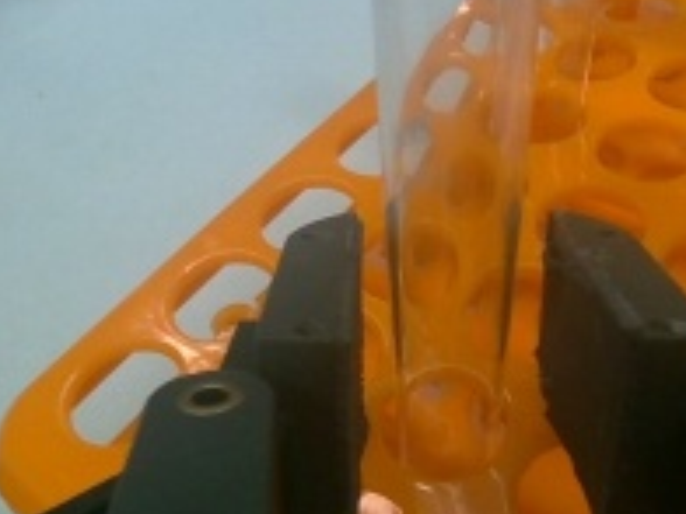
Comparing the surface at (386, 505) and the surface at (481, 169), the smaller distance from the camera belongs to the surface at (481, 169).
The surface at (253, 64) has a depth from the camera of 273 mm.
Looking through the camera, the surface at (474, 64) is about 64 mm away.
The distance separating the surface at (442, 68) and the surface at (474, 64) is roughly 3 mm.
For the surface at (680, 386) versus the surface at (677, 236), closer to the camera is the surface at (680, 386).
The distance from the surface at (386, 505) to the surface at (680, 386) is 45 mm.
